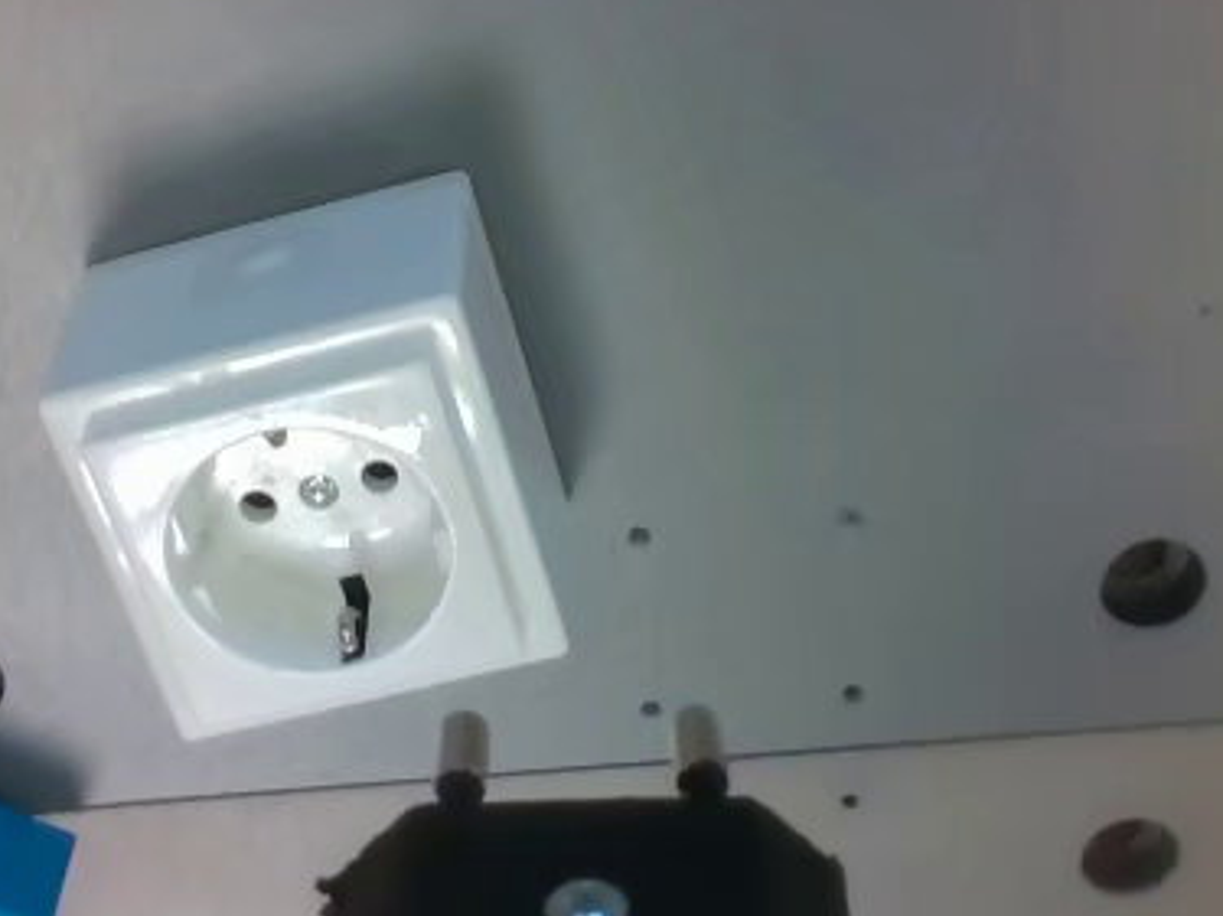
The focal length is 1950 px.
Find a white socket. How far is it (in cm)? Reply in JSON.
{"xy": [291, 415], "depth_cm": 26.9}
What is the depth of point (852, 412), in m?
0.33
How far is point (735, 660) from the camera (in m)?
0.35
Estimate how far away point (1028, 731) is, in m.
0.36
